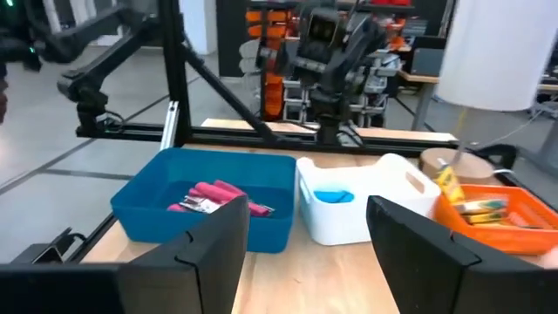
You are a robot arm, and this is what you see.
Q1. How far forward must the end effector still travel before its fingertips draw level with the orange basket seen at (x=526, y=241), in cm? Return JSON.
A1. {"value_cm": 22.8}

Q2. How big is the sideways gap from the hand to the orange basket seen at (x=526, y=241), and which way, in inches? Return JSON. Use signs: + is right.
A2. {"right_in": 13.0}

